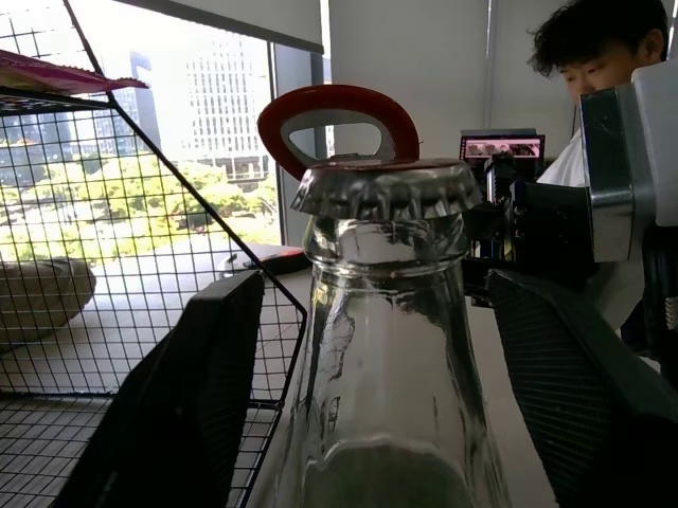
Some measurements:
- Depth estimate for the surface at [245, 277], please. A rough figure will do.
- around 9 cm
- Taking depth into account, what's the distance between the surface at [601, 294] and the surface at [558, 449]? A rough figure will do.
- around 8 cm
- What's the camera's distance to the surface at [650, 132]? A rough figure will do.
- around 10 cm
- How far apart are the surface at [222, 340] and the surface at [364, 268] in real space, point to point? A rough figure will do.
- around 3 cm
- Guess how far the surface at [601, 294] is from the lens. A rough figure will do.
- around 13 cm
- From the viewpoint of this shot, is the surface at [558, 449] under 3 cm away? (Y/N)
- N
